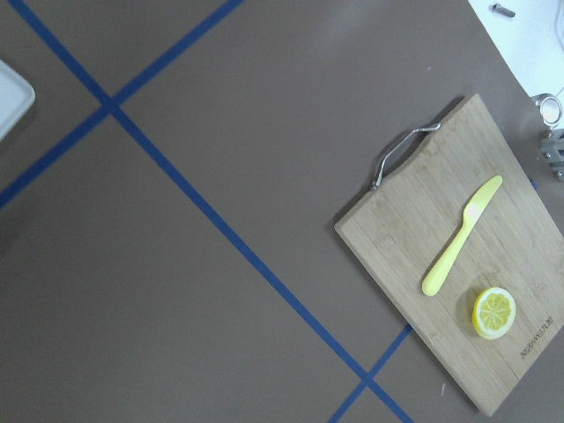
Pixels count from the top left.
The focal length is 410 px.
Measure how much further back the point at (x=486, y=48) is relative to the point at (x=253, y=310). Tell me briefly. The point at (x=486, y=48) is farther by 0.074 meters.
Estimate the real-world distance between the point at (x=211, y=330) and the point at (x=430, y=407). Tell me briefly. About 0.300 meters, straight-line.
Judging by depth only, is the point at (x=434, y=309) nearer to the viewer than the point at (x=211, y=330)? no
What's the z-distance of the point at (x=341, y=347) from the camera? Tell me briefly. That's 0.469 meters.
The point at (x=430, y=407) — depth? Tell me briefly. Depth: 0.513 meters.
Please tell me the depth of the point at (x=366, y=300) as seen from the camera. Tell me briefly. 0.476 meters or so.
